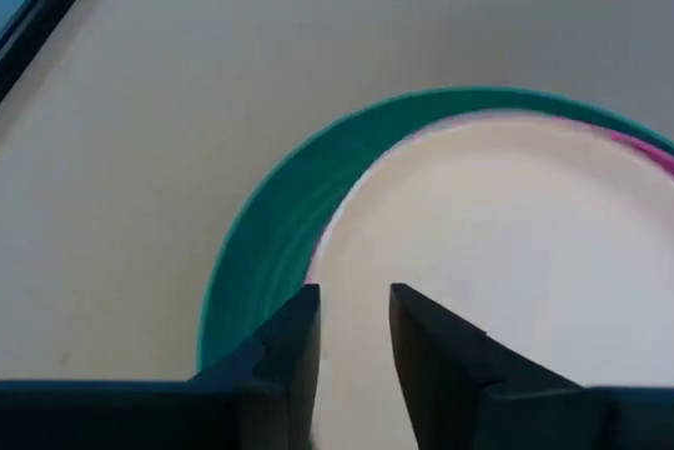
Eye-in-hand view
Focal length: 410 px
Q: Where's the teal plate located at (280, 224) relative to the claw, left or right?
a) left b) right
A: a
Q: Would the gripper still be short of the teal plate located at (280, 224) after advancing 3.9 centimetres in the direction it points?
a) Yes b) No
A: a
